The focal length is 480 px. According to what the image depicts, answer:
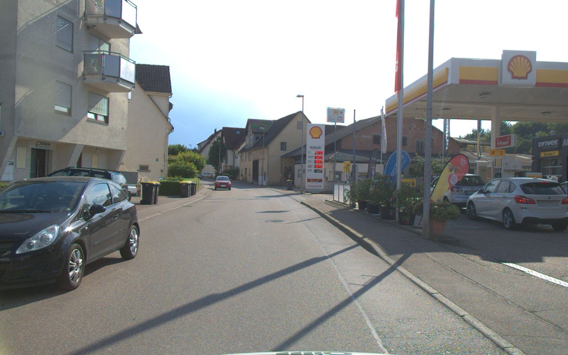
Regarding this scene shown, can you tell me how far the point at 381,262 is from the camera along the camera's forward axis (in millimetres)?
8649

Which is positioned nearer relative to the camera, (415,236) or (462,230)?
(415,236)

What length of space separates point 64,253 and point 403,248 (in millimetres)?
6339

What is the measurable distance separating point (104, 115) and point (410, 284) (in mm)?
21835

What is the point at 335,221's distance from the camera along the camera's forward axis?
1605cm

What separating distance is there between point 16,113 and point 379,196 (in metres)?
14.3

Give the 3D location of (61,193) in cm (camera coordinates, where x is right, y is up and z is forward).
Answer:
(-422, -34, 887)

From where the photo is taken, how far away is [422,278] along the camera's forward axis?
7215mm

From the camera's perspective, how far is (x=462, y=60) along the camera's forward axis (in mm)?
16910

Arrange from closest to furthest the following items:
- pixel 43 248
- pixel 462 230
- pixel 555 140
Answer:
pixel 43 248
pixel 462 230
pixel 555 140

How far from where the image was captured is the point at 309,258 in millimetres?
9149

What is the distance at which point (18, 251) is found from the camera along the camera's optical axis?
5709mm

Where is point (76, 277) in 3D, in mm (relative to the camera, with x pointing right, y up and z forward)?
(-2836, -1313, 6375)

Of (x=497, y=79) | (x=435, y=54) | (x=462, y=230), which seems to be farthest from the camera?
(x=497, y=79)

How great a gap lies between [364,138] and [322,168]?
1898cm

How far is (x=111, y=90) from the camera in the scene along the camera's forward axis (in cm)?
2469

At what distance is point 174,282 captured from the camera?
6.90m

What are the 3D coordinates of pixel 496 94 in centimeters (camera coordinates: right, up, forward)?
(855, 314, 1967)

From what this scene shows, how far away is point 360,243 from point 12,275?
751 cm

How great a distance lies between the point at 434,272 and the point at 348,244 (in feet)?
11.6

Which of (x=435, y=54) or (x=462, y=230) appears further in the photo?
(x=462, y=230)

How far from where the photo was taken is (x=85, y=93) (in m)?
23.3
